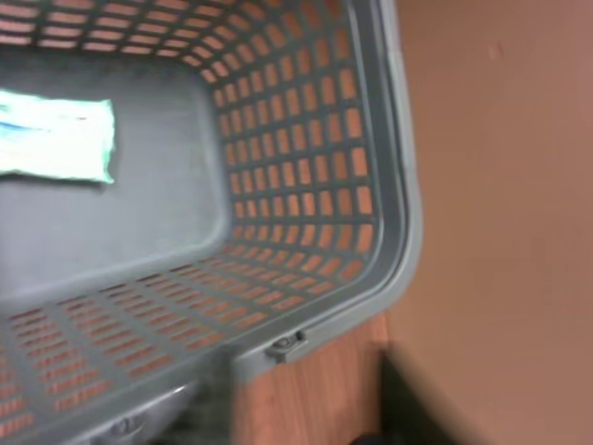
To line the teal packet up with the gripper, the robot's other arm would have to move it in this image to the right.
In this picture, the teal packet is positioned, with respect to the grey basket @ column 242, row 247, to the left.
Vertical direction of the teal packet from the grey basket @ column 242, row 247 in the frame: up
